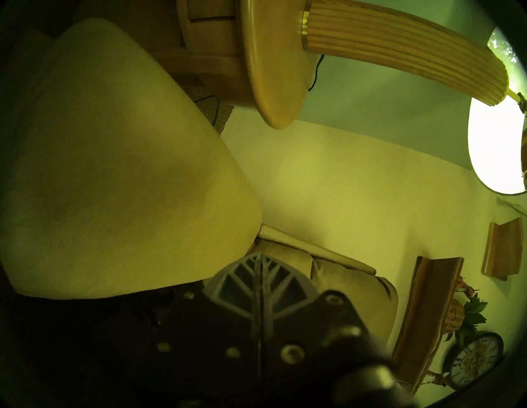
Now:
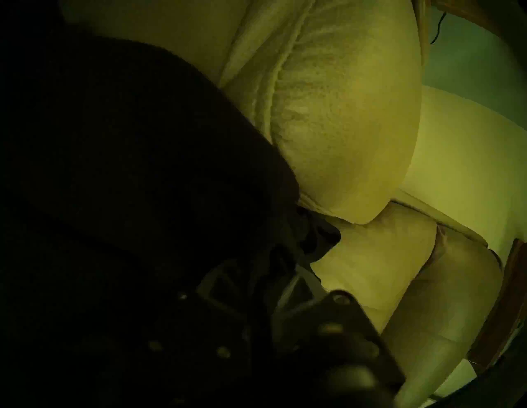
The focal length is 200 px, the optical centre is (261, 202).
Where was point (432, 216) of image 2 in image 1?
[308, 250]
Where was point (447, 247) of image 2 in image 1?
[322, 280]
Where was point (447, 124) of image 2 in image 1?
[339, 160]
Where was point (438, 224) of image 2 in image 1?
[314, 258]
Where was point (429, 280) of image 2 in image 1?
hidden
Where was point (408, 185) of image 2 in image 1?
[304, 217]
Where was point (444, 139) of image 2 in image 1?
[335, 173]
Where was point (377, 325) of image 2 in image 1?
hidden
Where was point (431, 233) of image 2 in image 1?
[305, 268]
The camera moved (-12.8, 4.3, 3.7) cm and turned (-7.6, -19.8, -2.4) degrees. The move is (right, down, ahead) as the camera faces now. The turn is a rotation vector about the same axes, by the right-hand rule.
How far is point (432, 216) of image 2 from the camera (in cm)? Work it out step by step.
Match in image 1: (308, 250)
Lens distortion: too large to triangulate
Depth by eye ≈ 45.8 cm
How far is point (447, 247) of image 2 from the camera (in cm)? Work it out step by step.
Match in image 1: (322, 280)
Lens distortion: too large to triangulate
Depth by eye ≈ 40.9 cm
